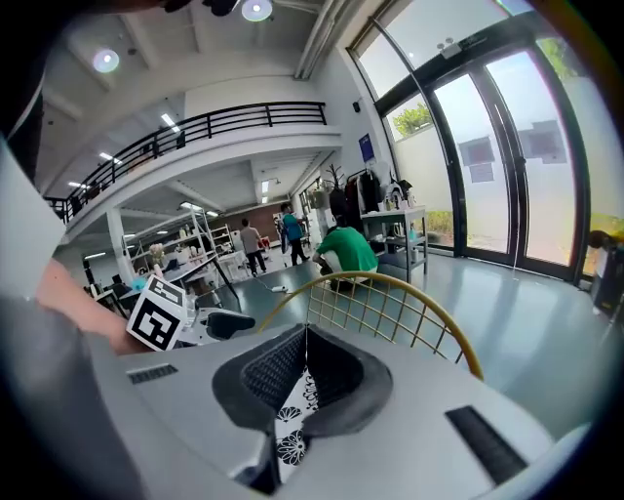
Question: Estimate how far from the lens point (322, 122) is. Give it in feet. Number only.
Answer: 9.2

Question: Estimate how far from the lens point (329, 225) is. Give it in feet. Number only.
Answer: 11.3

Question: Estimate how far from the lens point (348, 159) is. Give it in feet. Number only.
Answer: 9.1

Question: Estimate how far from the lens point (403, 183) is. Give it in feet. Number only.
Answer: 5.9

